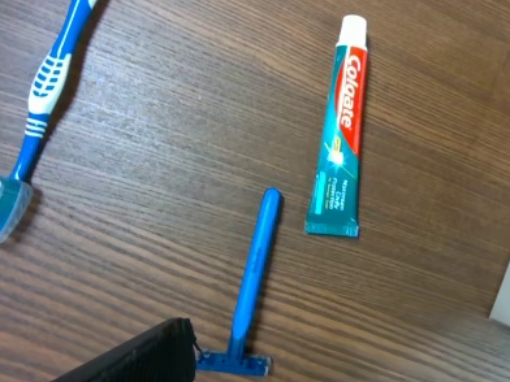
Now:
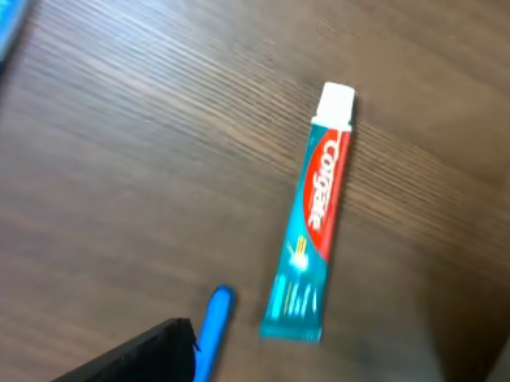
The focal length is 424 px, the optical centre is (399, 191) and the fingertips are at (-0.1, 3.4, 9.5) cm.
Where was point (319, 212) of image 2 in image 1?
[349, 114]
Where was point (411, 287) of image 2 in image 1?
[430, 189]
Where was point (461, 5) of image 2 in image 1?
out of view
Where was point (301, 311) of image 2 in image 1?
[340, 205]
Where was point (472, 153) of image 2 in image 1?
[463, 77]
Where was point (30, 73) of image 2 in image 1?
[115, 22]
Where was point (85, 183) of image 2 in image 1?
[156, 106]
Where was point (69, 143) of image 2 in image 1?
[144, 74]
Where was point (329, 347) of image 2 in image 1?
[367, 246]
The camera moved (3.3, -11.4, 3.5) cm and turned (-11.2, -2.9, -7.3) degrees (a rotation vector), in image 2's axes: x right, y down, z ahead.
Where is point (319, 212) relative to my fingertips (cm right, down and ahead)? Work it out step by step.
In image 1: (349, 114)
Lens distortion: small
With the camera's turn undone = (349, 114) rotated by (11.2, 2.9, 7.3) degrees = (385, 20)
Parallax in y = 20 - 212 = -192 px
Pixels from centre = 20 - 191 = -171 px
Depth = (focal length × move down - pixels from centre × move ahead) / parallax = (424 × (-11.4) - (-171) × 3.5) / (-192) = (-4833.6 - (-598.5)) / (-192) = -4235.1 / (-192) = 22.1 cm
Right of the camera = (x - centre x) × depth / focal length = (319 - 399) × 22.1 / 424 = -4.2 cm
Down from the camera = (y - centre y) × depth / focal length = (212 - 191) × 22.1 / 424 = 1.1 cm
Offset = (right, down, depth) - fingertips = (-4.2, 1.1, 22.1) - (-0.1, 3.4, 9.5) = (-4.1, -2.3, 12.6) cm
Is that point where the fingertips would close? no
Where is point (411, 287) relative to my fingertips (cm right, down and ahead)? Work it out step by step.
In image 1: (430, 189)
Lens distortion: small
With the camera's turn undone = (430, 189) rotated by (11.2, 2.9, 7.3) degrees = (458, 110)
Parallax in y = 110 - 287 = -177 px
Pixels from centre = 110 - 191 = -81 px
Depth = (focal length × move down - pixels from centre × move ahead) / parallax = (424 × (-11.4) - (-81) × 3.5) / (-177) = (-4833.6 - (-283.5)) / (-177) = -4550.1 / (-177) = 25.7 cm
Right of the camera = (x - centre x) × depth / focal length = (411 - 399) × 25.7 / 424 = 0.7 cm
Down from the camera = (y - centre y) × depth / focal length = (287 - 191) × 25.7 / 424 = 5.8 cm
Offset = (right, down, depth) - fingertips = (0.7, 5.8, 25.7) - (-0.1, 3.4, 9.5) = (0.8, 2.4, 16.2) cm
Is that point where the fingertips would close? no
